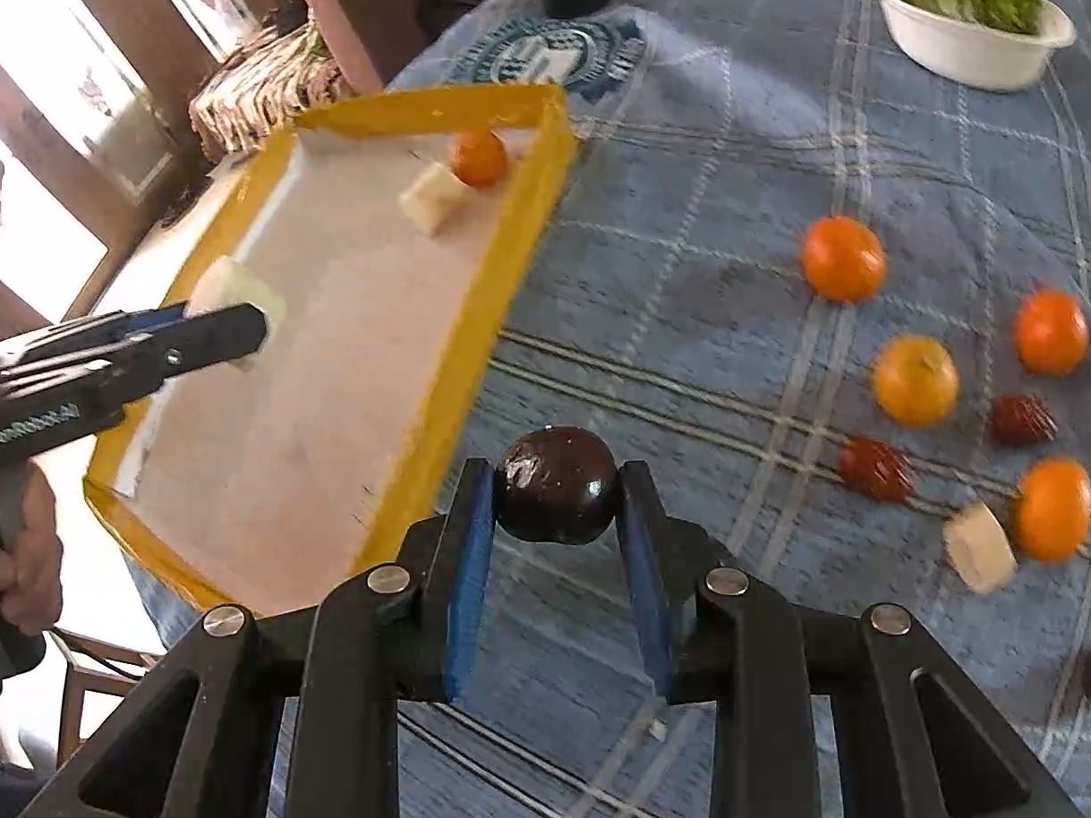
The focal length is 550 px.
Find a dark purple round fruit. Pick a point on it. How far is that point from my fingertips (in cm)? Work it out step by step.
Where the fingertips would meet: at (554, 481), depth ~ 12.9 cm
Dark purple round fruit: at (559, 472), depth ~ 11.2 cm
Forward = object depth - fingertip depth = 11.2 - 12.9 = -1.7 cm
Right of the fingertips ~ 0.1 cm
Down from the fingertips ~ -0.7 cm
Straight-line distance = sqrt(forward**2 + right**2 + down**2) = sqrt((-1.7)**2 + 0.1**2 + (-0.7)**2) = 1.8 cm
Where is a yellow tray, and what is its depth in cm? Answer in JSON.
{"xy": [446, 108], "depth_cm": 34.0}
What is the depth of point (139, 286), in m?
2.085
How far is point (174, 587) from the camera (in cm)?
19.2
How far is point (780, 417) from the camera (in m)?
0.201
